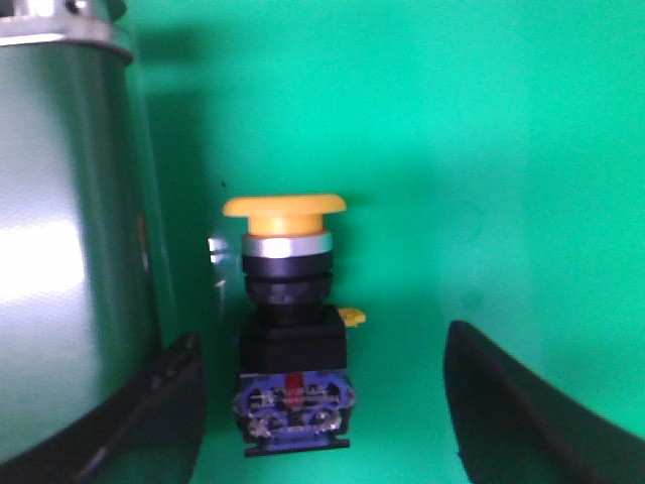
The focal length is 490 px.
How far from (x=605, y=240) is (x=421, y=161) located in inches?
3.07

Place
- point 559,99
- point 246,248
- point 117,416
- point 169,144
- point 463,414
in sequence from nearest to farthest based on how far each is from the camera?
point 117,416
point 463,414
point 246,248
point 169,144
point 559,99

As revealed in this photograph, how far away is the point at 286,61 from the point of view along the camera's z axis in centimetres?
17.3

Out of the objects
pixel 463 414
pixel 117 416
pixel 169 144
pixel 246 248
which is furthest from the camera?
pixel 169 144

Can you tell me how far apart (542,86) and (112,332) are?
0.556ft

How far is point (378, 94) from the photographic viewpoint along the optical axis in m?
0.18

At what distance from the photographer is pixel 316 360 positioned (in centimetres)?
14.2

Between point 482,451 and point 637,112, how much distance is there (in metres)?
0.16

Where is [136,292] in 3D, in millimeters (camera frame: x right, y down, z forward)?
(-42, 14, 113)

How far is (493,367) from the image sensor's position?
0.09 m

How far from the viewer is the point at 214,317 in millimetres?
170

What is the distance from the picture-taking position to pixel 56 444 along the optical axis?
7.2 centimetres

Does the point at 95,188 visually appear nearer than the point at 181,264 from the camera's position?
Yes

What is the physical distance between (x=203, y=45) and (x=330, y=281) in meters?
0.09

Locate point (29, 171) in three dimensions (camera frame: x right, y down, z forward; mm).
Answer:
(-59, -12, 103)

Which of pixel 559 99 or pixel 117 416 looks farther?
pixel 559 99

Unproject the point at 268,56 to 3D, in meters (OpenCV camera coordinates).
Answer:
(-0.018, -0.060, 0.172)

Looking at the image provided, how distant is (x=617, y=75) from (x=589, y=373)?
11.4 cm

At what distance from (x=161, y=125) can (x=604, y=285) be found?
17.3 centimetres

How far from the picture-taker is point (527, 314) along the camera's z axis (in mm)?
187

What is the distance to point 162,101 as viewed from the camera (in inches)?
6.58

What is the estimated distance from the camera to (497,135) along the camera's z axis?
7.32 inches

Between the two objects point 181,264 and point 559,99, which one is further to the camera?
point 559,99
